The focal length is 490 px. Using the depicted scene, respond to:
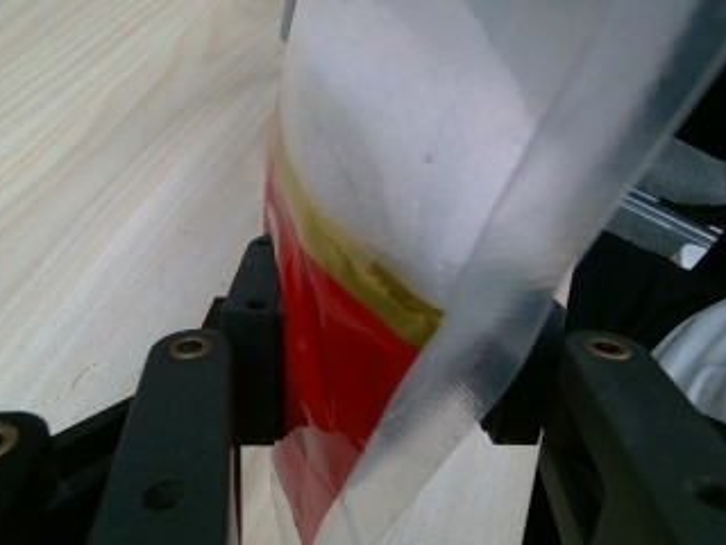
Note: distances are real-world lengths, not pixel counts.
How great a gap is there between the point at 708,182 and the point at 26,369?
164.9 centimetres

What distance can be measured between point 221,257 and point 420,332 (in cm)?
16.6

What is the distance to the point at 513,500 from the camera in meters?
0.202

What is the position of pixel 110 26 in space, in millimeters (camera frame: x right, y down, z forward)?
(-155, -151, 292)

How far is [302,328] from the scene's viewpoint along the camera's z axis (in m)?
0.085

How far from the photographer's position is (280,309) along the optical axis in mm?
85

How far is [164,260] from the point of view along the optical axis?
219 mm

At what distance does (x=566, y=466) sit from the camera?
7.6cm

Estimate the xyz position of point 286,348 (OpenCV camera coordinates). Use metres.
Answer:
(-0.013, 0.013, 0.086)

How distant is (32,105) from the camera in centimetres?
24.7

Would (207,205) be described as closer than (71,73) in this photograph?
Yes

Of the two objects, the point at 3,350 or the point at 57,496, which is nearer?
the point at 57,496

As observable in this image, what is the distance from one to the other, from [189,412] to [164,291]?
164 mm

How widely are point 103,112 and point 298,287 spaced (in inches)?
9.03

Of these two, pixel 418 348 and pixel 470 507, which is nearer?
pixel 418 348

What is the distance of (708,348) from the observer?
319 millimetres

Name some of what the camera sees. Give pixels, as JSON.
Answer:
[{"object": "film", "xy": [445, 171]}]

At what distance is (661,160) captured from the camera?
140.3cm
